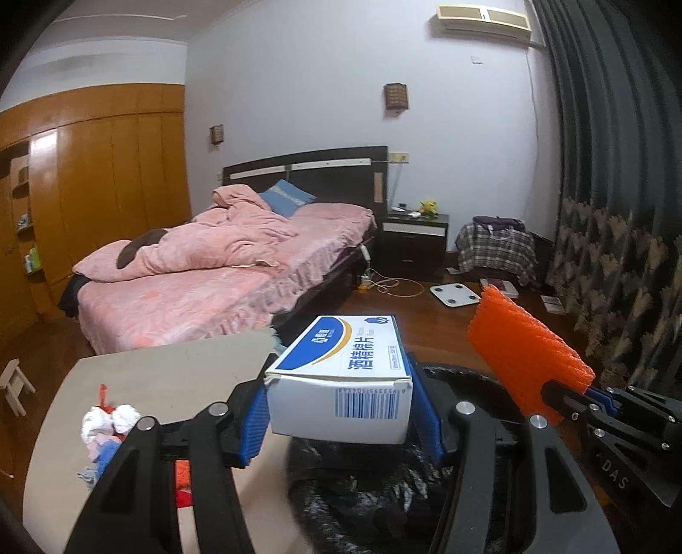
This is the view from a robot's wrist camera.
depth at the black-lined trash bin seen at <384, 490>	35.1 cm
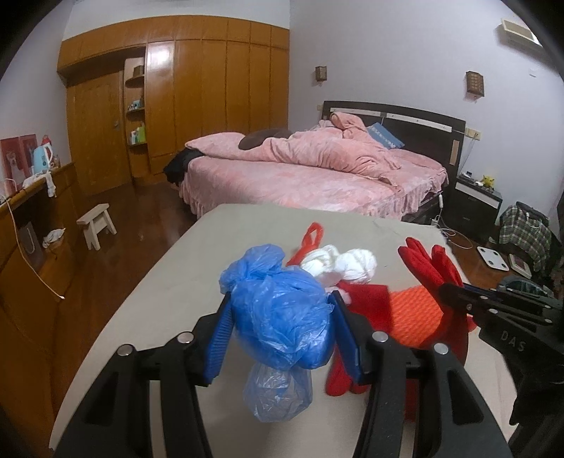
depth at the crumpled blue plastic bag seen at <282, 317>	9.4 cm
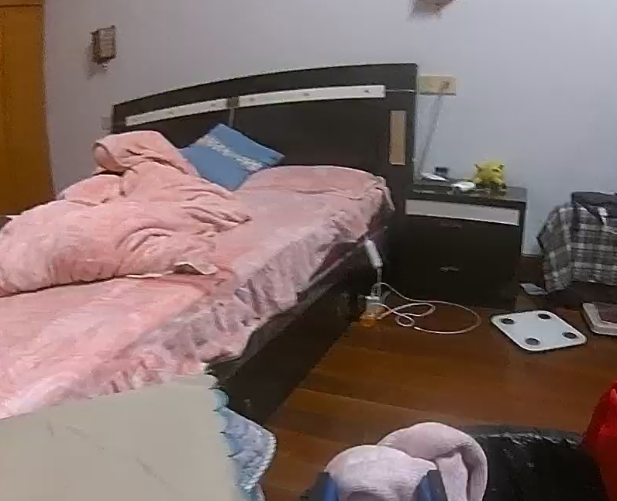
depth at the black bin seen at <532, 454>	34.7 cm
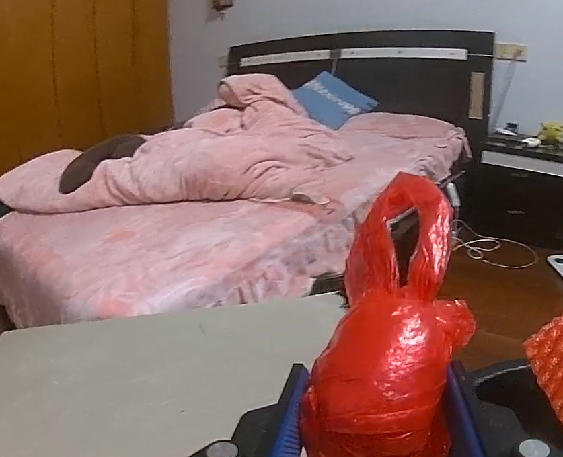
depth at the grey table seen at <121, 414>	40.2 cm
